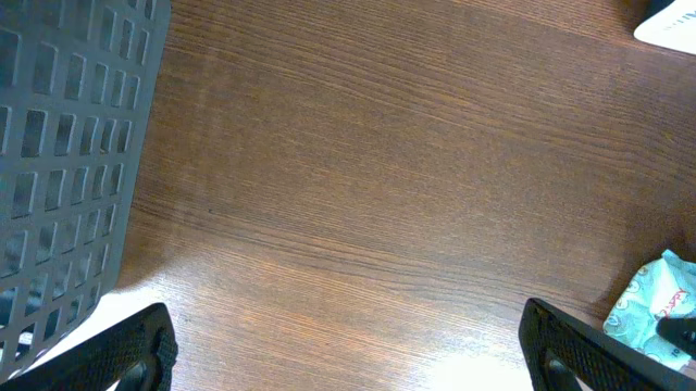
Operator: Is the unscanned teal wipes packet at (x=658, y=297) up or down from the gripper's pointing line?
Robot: down
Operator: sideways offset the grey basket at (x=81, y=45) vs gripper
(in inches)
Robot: 7 in to the left
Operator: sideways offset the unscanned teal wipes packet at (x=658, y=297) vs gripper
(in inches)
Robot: 11 in to the right
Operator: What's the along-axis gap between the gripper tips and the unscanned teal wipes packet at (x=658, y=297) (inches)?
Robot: 7 in
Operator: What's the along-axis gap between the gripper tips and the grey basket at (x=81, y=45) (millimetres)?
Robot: 169 mm
